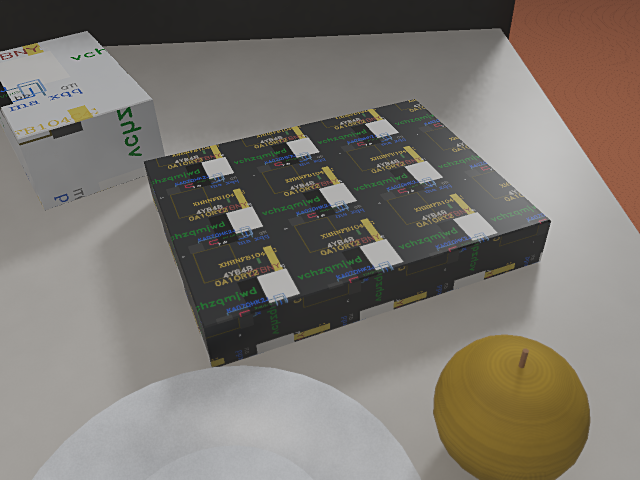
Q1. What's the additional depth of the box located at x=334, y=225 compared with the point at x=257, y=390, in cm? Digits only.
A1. 6.6

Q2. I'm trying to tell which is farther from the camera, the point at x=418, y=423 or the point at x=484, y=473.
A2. point at x=418, y=423

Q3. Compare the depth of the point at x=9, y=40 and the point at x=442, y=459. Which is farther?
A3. point at x=9, y=40

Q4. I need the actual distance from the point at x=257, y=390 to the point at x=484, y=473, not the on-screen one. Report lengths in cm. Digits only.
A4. 11.9

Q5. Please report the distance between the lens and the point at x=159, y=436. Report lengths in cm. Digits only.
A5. 31.4

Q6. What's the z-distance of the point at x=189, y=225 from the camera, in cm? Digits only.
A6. 39.9

